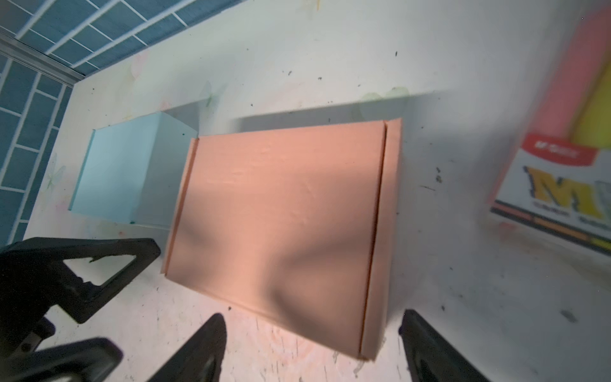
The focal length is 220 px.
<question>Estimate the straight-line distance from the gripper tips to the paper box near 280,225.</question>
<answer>4.8 centimeters</answer>
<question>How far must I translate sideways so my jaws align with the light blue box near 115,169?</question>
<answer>20.2 centimeters to the left</answer>
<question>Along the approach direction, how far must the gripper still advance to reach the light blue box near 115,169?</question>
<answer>15.6 centimeters</answer>
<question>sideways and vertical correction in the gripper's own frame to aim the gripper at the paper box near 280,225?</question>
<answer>1.5 centimeters to the left and 2.1 centimeters up</answer>
